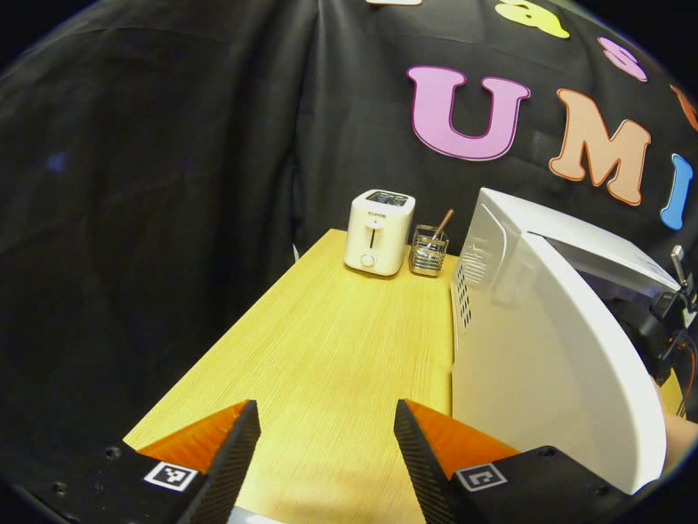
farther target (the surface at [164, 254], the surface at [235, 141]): The surface at [235, 141]
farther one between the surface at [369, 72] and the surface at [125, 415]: The surface at [369, 72]
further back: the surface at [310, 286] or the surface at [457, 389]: The surface at [310, 286]
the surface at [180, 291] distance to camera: 486 mm
